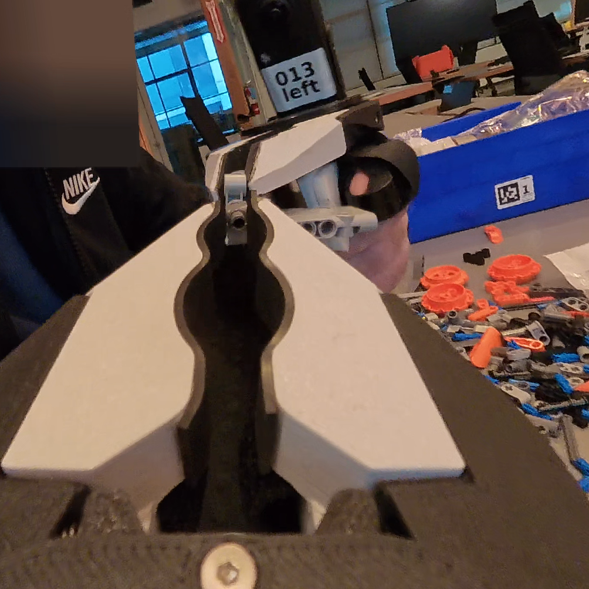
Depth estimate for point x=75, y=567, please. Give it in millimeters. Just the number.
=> 50
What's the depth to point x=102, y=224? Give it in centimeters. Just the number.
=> 35.2
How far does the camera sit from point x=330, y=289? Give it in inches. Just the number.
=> 3.9
